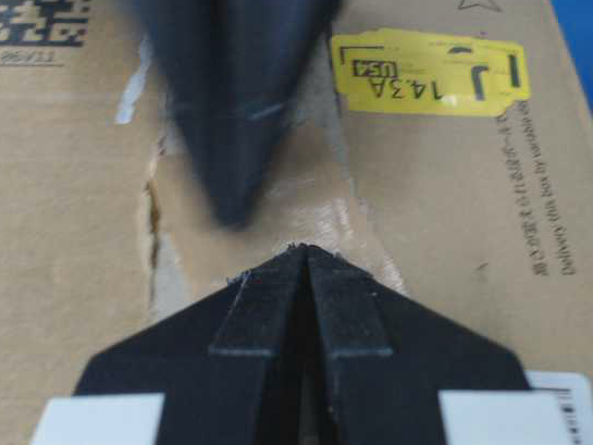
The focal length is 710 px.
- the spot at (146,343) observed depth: 10 centimetres
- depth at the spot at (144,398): 8 centimetres
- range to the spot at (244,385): 9 centimetres
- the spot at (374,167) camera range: 19 centimetres
